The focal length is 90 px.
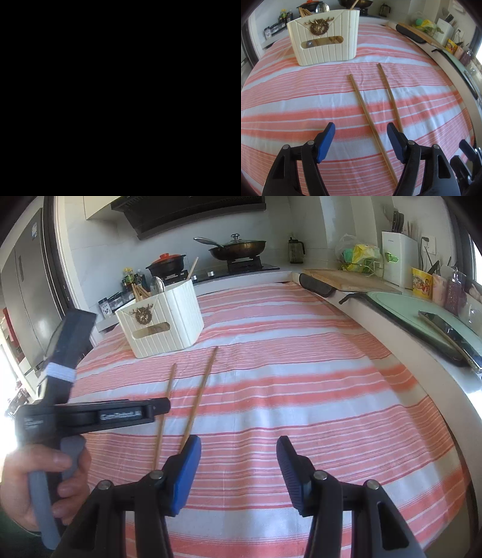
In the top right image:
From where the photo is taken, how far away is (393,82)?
0.600ft

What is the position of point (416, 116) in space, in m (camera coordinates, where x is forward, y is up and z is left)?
(0.145, -0.030, -0.101)

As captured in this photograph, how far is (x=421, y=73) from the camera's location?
0.711 ft

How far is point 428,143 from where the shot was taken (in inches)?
4.60

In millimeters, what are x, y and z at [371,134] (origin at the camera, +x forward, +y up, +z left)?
(123, -49, -15)

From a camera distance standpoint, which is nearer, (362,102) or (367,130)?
(367,130)

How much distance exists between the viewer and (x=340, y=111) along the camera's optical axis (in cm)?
13.8

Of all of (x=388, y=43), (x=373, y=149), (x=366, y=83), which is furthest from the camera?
(x=388, y=43)

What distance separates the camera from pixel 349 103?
0.484 ft

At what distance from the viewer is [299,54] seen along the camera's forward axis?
162mm

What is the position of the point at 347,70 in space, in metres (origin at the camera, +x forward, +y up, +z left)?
(0.188, 0.061, 0.028)

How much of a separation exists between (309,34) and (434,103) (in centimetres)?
30.6

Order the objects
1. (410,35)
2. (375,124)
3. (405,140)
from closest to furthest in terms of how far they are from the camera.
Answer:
(405,140) < (375,124) < (410,35)

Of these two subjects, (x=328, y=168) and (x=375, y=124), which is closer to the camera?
(x=328, y=168)

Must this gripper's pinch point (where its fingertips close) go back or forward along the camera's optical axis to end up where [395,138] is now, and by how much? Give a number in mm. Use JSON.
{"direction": "back", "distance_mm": 48}

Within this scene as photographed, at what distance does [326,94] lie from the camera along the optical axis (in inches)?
5.99

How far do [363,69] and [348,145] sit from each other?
0.15 metres

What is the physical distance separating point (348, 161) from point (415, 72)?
253 millimetres

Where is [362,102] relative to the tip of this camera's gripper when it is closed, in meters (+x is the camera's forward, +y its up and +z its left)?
(0.019, 0.031, -0.004)

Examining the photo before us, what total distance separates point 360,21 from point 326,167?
0.72 metres

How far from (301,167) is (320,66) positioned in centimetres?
20.0

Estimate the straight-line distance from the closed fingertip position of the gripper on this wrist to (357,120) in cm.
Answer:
0.8

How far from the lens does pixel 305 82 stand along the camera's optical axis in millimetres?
163

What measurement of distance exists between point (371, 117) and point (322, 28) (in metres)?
0.18

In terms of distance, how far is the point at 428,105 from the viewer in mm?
159

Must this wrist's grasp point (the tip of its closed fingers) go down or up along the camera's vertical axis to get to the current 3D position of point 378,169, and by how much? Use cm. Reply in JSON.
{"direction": "down", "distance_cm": 5.7}

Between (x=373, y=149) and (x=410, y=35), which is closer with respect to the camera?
(x=373, y=149)
